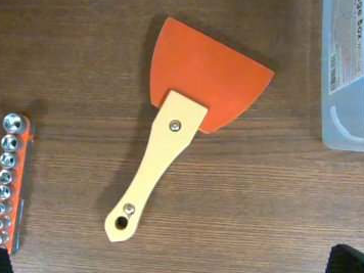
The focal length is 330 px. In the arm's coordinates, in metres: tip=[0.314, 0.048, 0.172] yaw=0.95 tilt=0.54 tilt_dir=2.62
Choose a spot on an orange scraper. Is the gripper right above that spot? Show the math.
Orange scraper: at (186, 137)
Spot straight below the gripper: (183, 204)
Offset right in the image ~ 0.002 m
Offset up in the image ~ 0.053 m
Image right, in the arm's axes = (cos(yaw), sin(yaw)) = (cos(0.95), sin(0.95)) = (0.582, 0.813)
Image up, in the arm's axes = (-sin(yaw), cos(yaw)) = (-0.813, 0.582)
Move = offset right * image right + offset up * image up = 0.002 * (0.582, 0.813) + 0.053 * (-0.813, 0.582) = (-0.042, 0.032) m
New position = tip + move = (0.314, 0.048) + (-0.042, 0.032) = (0.272, 0.080) m
Length of the move = sqrt((-0.042)**2 + 0.032**2) = 0.053 m
Lined up (within 0.02 m)? 0.053 >= 0.02, so no
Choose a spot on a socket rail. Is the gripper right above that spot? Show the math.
Socket rail: at (10, 183)
Spot straight below the gripper: (183, 204)
Offset right in the image ~ -0.141 m
Offset up in the image ~ 0.016 m
Image right, in the arm's axes = (cos(yaw), sin(yaw)) = (cos(0.95), sin(0.95)) = (0.582, 0.813)
Image up, in the arm's axes = (-sin(yaw), cos(yaw)) = (-0.813, 0.582)
Move = offset right * image right + offset up * image up = -0.141 * (0.582, 0.813) + 0.016 * (-0.813, 0.582) = (-0.095, -0.105) m
New position = tip + move = (0.314, 0.048) + (-0.095, -0.105) = (0.219, -0.057) m
Length of the move = sqrt((-0.095)**2 + (-0.105)**2) = 0.142 m
Lined up (within 0.02 m)? 0.142 >= 0.02, so no
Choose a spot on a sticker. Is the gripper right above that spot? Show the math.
Sticker: at (343, 24)
Spot straight below the gripper: (183, 204)
Offset right in the image ~ 0.110 m
Offset up in the image ~ 0.128 m
Image right, in the arm's axes = (cos(yaw), sin(yaw)) = (cos(0.95), sin(0.95)) = (0.582, 0.813)
Image up, in the arm's axes = (-sin(yaw), cos(yaw)) = (-0.813, 0.582)
Move = offset right * image right + offset up * image up = 0.110 * (0.582, 0.813) + 0.128 * (-0.813, 0.582) = (-0.040, 0.164) m
New position = tip + move = (0.314, 0.048) + (-0.040, 0.164) = (0.274, 0.212) m
Length of the move = sqrt((-0.040)**2 + 0.164**2) = 0.169 m
Lined up (within 0.02 m)? 0.169 >= 0.02, so no
